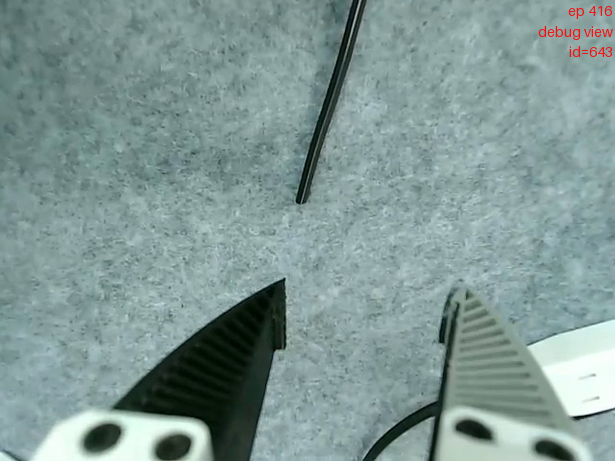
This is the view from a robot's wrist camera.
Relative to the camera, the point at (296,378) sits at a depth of 19.9 cm.
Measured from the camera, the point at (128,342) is 18.9 cm away.
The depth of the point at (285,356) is 19.2 cm.
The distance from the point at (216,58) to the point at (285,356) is 12.5 cm.
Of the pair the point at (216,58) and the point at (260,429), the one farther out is the point at (260,429).
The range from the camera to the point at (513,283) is 17.4 cm.
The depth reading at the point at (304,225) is 16.2 cm.
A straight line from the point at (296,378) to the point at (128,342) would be 7.6 cm long.
